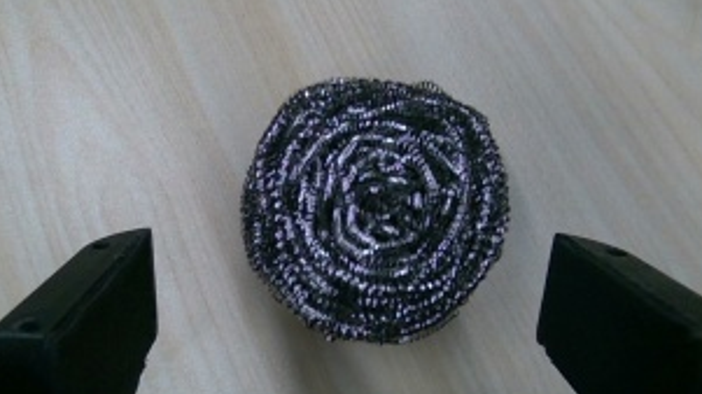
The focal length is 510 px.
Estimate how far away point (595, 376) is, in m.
0.08
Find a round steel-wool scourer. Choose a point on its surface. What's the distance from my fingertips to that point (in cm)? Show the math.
Where the fingertips would meet: at (337, 248), depth ≈ 11.2 cm
Round steel-wool scourer: at (376, 199), depth ≈ 10.1 cm
Forward = object depth - fingertip depth = 10.1 - 11.2 = -1.1 cm
Right of the fingertips ≈ 0.7 cm
Down from the fingertips ≈ -1.0 cm
Distance = √(forward² + right² + down²) = √((-1.1)² + 0.7² + (-1.0)²) = 1.6 cm
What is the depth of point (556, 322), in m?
0.09
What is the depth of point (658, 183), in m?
0.13
